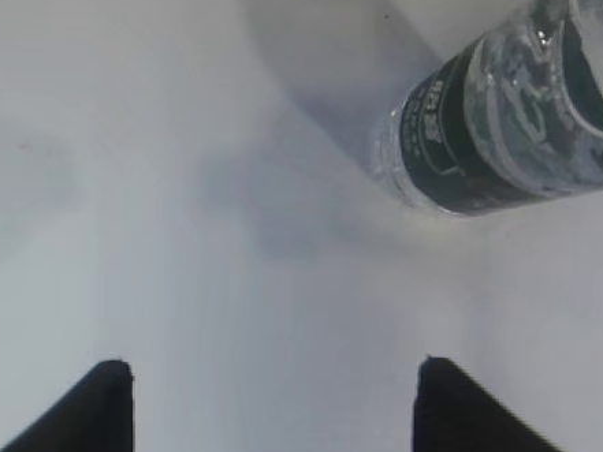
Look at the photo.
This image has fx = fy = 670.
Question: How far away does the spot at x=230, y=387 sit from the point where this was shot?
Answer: about 26.7cm

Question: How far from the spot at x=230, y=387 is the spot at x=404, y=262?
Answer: about 9.0cm

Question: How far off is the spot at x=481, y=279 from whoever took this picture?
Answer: about 29.7cm

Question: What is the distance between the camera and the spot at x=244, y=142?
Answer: about 27.8cm

